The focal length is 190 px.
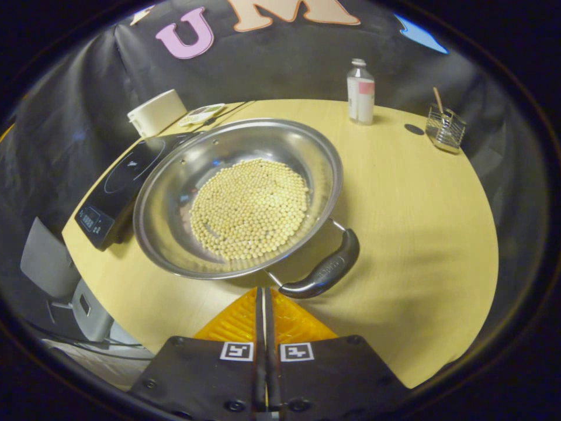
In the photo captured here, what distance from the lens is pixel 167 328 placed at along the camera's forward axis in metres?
0.160

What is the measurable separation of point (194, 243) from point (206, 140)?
0.193 m

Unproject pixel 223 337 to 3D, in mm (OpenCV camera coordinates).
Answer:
(-28, 75, 74)

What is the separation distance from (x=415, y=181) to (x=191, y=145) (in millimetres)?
383

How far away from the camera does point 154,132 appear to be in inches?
20.46

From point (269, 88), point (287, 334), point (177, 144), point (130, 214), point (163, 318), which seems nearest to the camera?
point (287, 334)

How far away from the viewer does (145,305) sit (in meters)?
0.181

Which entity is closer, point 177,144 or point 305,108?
point 177,144

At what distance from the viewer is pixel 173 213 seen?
24.5 centimetres

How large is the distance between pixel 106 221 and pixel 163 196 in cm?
14.1

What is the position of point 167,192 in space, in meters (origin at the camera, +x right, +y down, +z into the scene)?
(-0.174, -0.034, 0.251)

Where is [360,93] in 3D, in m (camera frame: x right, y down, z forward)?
(0.179, -0.286, 0.303)

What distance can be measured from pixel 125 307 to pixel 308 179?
361 millimetres

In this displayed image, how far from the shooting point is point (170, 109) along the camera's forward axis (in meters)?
0.541

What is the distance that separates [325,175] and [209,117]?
487 millimetres

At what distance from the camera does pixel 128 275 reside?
0.213 m

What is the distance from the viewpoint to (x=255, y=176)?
286 mm

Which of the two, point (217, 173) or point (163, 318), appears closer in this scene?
point (163, 318)

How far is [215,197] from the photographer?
0.894 ft

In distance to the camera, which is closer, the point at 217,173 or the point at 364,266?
the point at 364,266

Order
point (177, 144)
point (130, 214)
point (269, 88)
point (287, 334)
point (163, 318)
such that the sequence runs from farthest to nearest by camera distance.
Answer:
1. point (269, 88)
2. point (177, 144)
3. point (130, 214)
4. point (163, 318)
5. point (287, 334)

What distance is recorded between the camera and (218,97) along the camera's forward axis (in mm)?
569

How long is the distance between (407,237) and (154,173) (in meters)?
0.375
